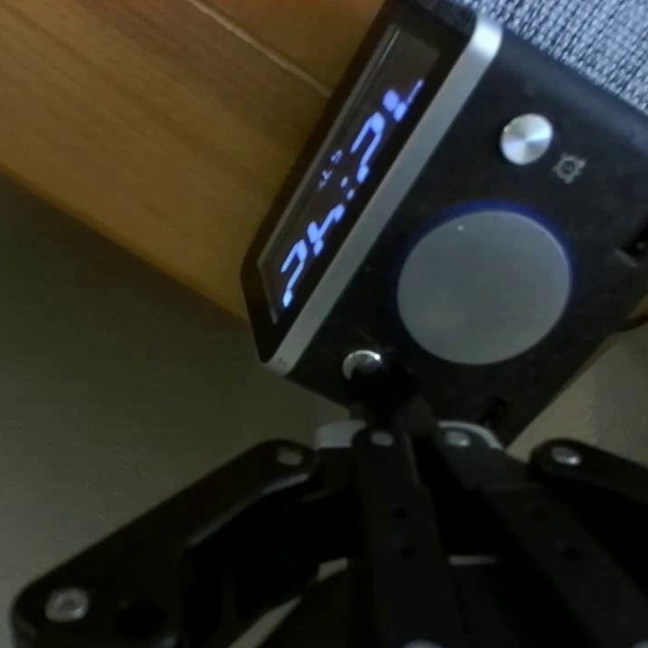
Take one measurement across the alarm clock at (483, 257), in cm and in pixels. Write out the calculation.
Physical span ≈ 10.0 cm
Edges: (305, 148), (608, 334)
Apparent span = sqrt((608 - 305)^2 + (334 - 148)^2) = 356 px
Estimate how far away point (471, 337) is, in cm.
16.1
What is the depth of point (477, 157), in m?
0.144
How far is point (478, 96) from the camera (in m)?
0.139
